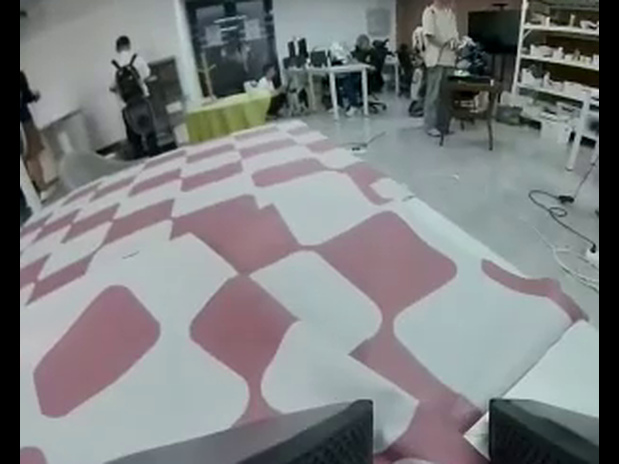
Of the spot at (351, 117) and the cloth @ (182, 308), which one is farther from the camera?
The spot at (351, 117).
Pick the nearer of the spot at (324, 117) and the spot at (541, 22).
The spot at (541, 22).
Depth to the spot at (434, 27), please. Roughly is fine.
8 feet.
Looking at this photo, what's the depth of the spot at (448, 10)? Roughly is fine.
8 feet.
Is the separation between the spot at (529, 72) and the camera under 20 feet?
Yes.
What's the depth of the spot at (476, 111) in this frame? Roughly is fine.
9 feet.
